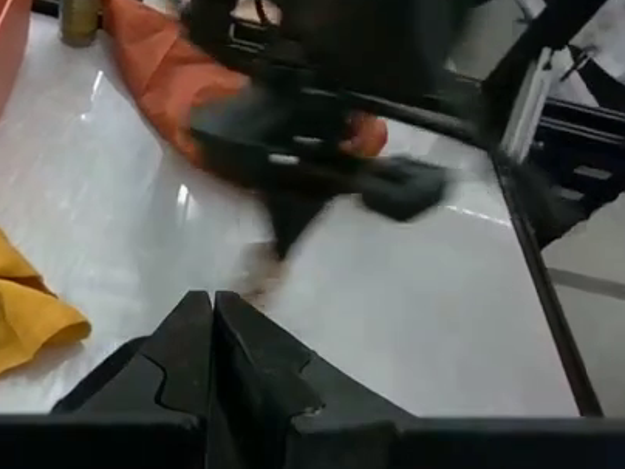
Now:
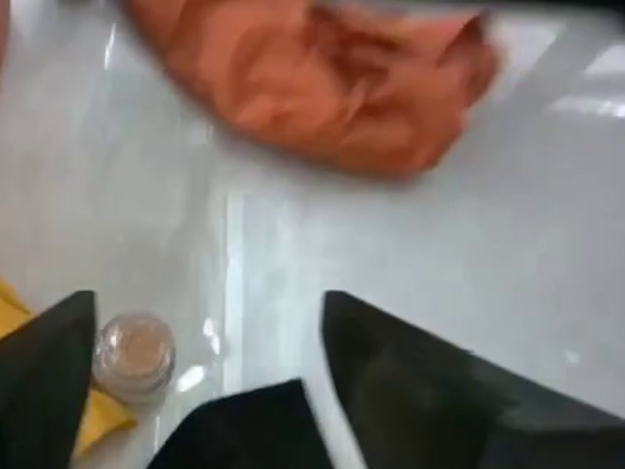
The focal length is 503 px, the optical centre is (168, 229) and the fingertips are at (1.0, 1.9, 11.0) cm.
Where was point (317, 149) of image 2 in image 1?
[241, 177]
